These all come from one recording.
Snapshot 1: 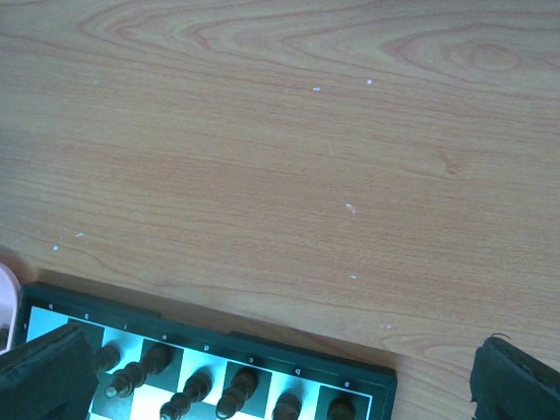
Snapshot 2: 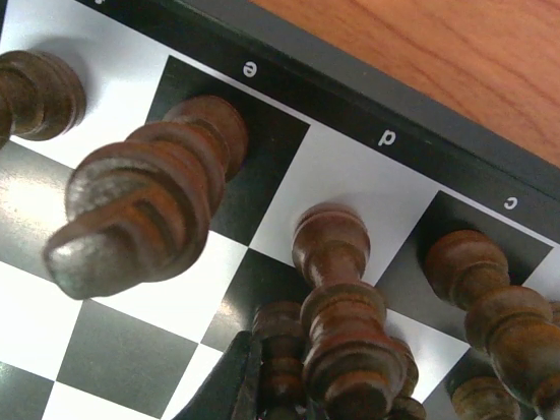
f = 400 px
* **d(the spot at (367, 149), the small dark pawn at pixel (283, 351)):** 0.05 meters
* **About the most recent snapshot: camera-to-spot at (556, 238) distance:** 0.09 meters
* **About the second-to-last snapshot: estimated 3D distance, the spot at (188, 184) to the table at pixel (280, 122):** 0.08 meters
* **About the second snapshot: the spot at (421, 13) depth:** 0.09 meters
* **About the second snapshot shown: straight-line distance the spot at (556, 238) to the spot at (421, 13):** 0.06 meters
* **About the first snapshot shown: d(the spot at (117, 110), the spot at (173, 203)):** 0.09 meters
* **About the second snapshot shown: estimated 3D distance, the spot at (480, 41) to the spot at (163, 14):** 0.07 meters
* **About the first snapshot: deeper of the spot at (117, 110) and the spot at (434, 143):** the spot at (117, 110)
